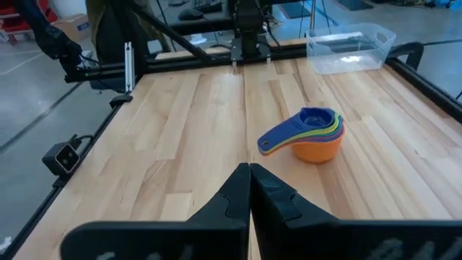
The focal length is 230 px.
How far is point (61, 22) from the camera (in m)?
4.727
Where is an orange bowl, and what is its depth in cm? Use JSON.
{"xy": [313, 152], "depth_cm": 37.3}
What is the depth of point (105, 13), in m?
1.934
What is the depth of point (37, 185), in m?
1.643
